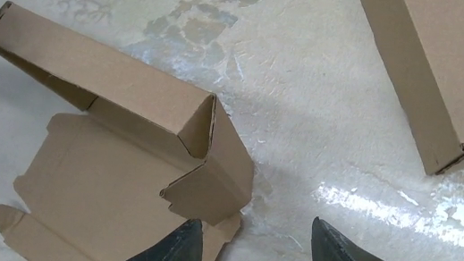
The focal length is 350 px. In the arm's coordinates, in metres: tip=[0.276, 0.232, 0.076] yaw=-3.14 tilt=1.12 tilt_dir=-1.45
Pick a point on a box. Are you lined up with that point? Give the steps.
Box: pixel (156, 158)
Spot straight below the gripper: (280, 238)
Offset right in the picture ≈ -0.082 m
Offset up in the picture ≈ 0.054 m
Picture right, in the arm's axes = (cos(yaw), sin(yaw)) = (cos(-3.14), sin(-3.14)) = (-1.000, -0.002)
Picture up, in the arm's axes = (-sin(yaw), cos(yaw)) = (0.002, -1.000)
Move = offset right × picture right + offset up × picture up = -0.082 × (-1.000, -0.002) + 0.054 × (0.002, -1.000) = (0.082, -0.054) m
New position = tip + move = (0.276, 0.232) + (0.082, -0.054) = (0.358, 0.178) m
Distance to move = √(0.082² + (-0.054)²) = 0.098 m
Lined up (within 0.02 m)? 0.098 ≥ 0.02, so no
